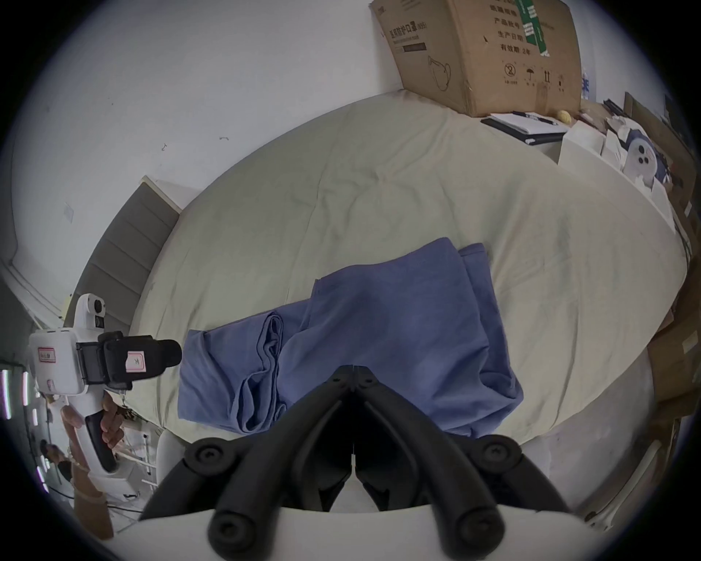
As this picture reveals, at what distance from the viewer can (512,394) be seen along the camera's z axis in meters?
0.11

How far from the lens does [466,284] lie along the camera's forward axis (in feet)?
0.54

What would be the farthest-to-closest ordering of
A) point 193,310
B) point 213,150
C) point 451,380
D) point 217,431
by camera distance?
point 213,150 > point 193,310 > point 217,431 > point 451,380

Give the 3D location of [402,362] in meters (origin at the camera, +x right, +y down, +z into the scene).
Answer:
(0.042, 0.065, 0.155)

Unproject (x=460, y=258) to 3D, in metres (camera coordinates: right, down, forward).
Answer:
(0.106, -0.022, 0.180)

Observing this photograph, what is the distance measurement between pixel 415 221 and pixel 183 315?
50.1 centimetres

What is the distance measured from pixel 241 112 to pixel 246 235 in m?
0.84

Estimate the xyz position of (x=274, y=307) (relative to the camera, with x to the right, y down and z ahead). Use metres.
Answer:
(-0.104, 0.037, 0.270)

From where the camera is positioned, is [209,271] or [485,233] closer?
[485,233]

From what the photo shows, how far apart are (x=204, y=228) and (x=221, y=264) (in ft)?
0.98

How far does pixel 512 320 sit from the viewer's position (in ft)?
0.51

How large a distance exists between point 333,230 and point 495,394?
10.96 inches

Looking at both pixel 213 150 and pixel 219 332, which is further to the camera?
pixel 213 150

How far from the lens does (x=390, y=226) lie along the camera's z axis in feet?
0.87

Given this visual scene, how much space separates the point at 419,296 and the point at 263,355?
182 mm

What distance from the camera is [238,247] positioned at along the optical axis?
389 millimetres

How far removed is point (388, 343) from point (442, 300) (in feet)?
0.20

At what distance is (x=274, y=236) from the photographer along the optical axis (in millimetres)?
355

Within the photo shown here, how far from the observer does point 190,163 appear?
0.83 meters

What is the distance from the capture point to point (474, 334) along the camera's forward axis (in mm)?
143

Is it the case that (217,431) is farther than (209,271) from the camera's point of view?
No

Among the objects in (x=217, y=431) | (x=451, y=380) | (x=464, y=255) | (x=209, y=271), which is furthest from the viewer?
(x=209, y=271)

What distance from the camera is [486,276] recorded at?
164 millimetres
